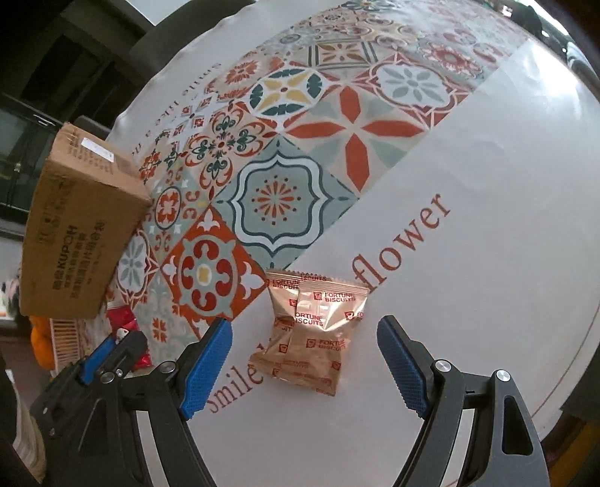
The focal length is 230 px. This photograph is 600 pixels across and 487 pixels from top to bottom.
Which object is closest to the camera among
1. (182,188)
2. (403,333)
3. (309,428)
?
(403,333)

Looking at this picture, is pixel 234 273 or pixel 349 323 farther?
pixel 234 273

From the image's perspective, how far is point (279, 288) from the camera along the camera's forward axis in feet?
0.470

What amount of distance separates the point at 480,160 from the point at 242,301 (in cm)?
23.0

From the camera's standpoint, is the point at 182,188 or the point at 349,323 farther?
the point at 182,188

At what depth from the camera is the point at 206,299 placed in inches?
7.43

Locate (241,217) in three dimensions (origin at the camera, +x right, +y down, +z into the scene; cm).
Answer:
(-5.3, -3.4, 18.9)

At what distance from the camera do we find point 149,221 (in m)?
0.229

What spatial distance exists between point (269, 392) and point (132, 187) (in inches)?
10.30

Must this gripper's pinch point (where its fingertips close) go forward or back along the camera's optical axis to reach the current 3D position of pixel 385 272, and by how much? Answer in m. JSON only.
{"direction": "forward", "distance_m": 0.021}

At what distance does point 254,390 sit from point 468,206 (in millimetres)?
221

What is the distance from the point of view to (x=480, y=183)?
13.5 cm

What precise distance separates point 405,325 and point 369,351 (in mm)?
31

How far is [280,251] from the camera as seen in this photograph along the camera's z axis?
6.86 inches

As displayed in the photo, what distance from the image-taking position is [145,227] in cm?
23.1

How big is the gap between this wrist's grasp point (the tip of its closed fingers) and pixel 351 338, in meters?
0.043

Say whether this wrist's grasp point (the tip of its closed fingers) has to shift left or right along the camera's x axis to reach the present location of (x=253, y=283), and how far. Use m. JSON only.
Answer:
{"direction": "left", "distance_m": 0.040}

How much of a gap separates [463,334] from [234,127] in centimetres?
27.7

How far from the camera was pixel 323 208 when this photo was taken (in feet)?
0.555

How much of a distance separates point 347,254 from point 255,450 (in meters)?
0.197

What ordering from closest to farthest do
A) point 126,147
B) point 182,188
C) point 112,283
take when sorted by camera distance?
point 182,188 → point 112,283 → point 126,147

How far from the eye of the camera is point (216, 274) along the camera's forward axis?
0.619 feet

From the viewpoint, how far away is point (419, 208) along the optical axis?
5.85 inches

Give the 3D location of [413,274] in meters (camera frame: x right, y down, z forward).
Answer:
(0.075, 0.011, 0.145)

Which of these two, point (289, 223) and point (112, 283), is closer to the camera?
point (289, 223)

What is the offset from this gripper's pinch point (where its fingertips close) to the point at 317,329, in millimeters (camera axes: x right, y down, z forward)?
(7, 4, -2)

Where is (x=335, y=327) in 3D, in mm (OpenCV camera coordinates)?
(19, 41, 130)
